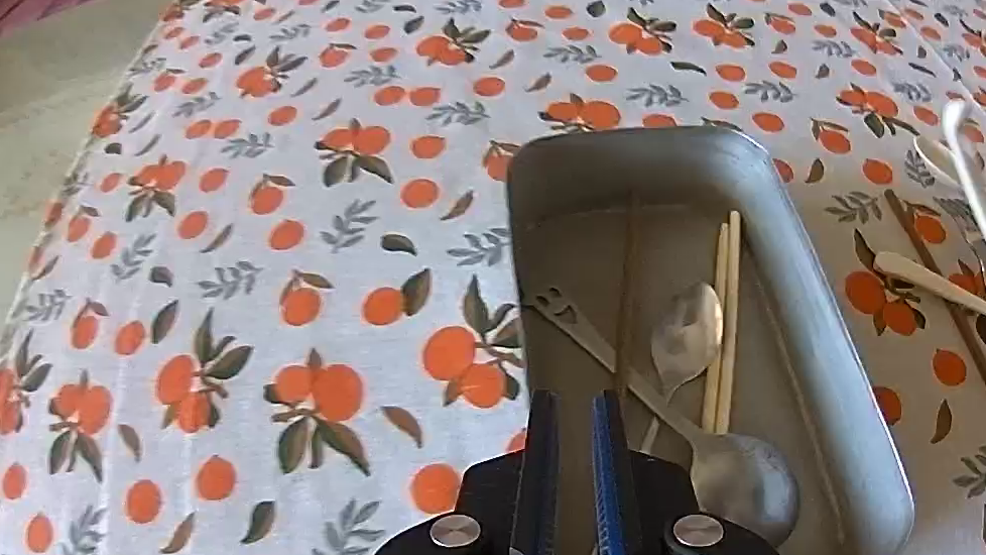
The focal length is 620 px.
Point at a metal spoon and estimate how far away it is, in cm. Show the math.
Location: (687, 336)
Opposite edges: (661, 383), (715, 290)
Span in the image = √((715 − 661)² + (383 − 290)²) = 108 px
Actual span ≈ 4.6 cm
Distance from the camera = focal length × actual span / span in the image = 620 × 4.6 / 108 = 26.4 cm
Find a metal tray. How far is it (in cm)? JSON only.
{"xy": [805, 396], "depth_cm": 25.5}
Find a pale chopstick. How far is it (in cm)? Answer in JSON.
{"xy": [731, 300], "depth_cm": 28.2}
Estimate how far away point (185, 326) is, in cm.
27.1
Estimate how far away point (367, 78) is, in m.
0.398
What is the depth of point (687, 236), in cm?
31.2
